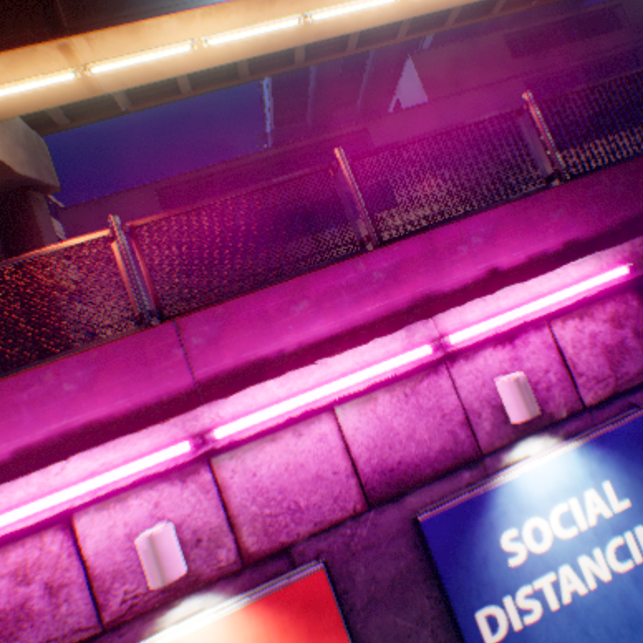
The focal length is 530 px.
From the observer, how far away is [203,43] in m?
11.7

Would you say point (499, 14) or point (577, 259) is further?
point (499, 14)

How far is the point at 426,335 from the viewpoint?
5.11 metres

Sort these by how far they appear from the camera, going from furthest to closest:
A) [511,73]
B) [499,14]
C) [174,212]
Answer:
[511,73]
[499,14]
[174,212]

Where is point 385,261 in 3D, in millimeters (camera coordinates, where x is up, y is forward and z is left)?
(637, 5399, -683)

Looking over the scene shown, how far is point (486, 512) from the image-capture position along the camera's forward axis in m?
5.00

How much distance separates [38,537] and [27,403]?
1131 millimetres

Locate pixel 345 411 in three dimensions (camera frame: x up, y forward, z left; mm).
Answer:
(-847, 5151, -260)

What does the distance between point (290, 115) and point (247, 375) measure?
50.1 m

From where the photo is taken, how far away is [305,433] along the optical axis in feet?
16.8

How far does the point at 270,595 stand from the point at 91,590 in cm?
149

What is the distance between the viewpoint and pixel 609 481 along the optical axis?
5.10 meters

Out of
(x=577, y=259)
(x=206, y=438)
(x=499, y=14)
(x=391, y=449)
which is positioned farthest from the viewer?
(x=499, y=14)

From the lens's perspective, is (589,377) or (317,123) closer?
(589,377)

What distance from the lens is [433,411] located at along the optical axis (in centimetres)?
519

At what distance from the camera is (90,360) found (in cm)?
514

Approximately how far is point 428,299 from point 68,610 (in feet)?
13.6

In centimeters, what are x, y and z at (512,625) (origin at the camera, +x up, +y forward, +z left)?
(-277, 490, -178)

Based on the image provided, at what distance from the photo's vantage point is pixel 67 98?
39.9 ft

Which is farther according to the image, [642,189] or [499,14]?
[499,14]

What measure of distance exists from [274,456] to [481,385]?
6.97 ft

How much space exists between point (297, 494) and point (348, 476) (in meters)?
0.49

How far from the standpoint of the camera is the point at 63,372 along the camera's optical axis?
5118mm
